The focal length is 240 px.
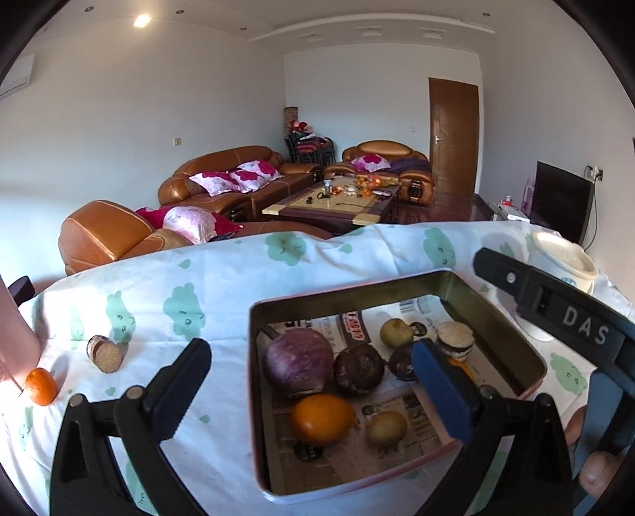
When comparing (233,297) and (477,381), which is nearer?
(477,381)

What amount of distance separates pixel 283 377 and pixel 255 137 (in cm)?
396.4

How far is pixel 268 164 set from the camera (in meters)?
2.97

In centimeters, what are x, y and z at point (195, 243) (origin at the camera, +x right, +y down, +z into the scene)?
(-57.0, -14.0, 110.4)

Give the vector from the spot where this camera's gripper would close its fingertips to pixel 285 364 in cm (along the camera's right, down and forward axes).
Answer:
(-1.5, 2.3, 1.2)

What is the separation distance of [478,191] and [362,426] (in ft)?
15.35

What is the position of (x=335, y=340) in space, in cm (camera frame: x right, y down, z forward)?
(2.3, 6.1, 21.0)

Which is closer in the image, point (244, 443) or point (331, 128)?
point (244, 443)

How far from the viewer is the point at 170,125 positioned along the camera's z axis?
6.598 ft

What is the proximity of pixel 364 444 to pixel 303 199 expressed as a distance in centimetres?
180.0

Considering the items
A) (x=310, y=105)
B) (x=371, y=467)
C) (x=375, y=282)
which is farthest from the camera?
(x=310, y=105)

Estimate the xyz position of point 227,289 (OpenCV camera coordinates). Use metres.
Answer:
(-0.079, 0.017, 0.223)

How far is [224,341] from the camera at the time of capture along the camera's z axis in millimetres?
219

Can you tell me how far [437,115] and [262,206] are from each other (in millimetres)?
3382

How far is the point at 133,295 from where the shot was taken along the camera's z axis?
21.4 cm

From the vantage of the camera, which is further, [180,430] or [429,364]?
[180,430]

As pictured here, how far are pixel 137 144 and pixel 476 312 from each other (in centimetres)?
276.7

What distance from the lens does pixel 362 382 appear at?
150mm

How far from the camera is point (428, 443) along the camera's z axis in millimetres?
120

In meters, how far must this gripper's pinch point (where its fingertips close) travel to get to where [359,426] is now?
0.08

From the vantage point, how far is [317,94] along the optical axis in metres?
3.57

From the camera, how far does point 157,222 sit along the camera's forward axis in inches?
45.01

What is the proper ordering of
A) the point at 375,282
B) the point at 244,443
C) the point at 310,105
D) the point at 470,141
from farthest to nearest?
the point at 310,105, the point at 470,141, the point at 375,282, the point at 244,443

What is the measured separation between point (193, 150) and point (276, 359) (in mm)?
3051

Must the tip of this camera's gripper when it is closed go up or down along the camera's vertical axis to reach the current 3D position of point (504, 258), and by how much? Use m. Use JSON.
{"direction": "up", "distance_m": 0.042}

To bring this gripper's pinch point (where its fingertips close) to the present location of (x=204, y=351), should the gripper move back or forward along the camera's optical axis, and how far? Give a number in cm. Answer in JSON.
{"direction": "back", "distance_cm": 3.2}

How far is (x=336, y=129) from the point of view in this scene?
3809mm
